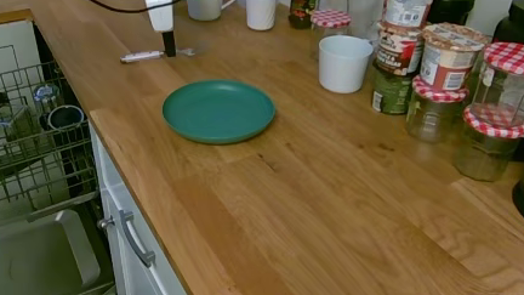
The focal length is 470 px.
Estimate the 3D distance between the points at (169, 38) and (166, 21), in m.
0.11
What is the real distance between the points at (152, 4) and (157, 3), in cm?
0.9
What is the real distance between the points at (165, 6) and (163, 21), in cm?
2.8
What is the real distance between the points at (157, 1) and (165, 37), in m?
0.13
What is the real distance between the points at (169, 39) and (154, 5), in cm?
13.7
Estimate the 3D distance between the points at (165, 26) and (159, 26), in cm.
1.1
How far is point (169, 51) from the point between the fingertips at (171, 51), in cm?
1.2
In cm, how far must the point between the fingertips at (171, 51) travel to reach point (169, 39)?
4.0
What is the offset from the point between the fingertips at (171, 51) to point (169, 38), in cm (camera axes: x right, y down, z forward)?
-0.2, -2.3, -3.6
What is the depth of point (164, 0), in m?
0.85
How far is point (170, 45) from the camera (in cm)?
99.5
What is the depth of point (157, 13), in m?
0.86
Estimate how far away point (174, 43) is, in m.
0.99
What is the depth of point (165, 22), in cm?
87.0
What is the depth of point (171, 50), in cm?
100.5
